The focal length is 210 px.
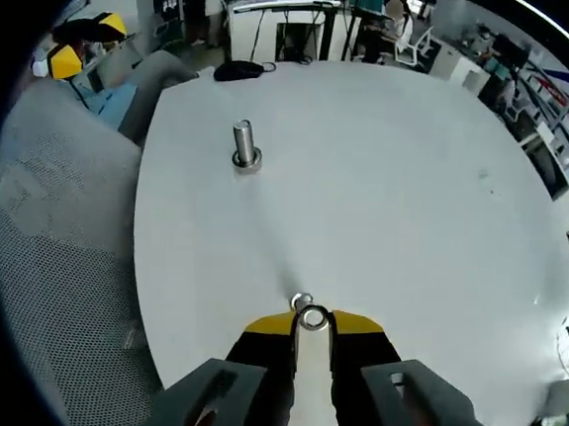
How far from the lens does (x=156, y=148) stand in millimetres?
282

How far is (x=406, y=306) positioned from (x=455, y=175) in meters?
0.255

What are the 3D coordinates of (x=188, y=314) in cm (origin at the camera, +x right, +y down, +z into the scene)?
(-9.7, 9.9, 17.4)

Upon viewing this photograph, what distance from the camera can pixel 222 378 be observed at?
0.052 meters

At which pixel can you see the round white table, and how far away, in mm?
(418,181), 256 mm

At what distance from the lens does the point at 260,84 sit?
36.5 centimetres

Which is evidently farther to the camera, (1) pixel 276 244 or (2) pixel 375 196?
(2) pixel 375 196

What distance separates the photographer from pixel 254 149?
247 mm

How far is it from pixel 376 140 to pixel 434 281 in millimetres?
222

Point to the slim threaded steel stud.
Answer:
(300, 302)

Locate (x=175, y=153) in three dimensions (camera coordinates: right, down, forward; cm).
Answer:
(-16.3, -8.9, 27.4)

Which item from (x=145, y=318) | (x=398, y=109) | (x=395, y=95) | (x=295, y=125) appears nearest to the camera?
(x=145, y=318)

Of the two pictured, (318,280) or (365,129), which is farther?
(365,129)

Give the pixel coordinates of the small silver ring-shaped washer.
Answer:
(313, 319)

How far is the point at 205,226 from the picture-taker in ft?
0.719

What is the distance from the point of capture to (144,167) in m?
0.264

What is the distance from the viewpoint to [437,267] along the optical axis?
0.196 meters

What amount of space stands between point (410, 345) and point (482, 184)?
0.340m

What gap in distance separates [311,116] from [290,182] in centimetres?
14.2

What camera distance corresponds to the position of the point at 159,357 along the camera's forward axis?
14.9 centimetres
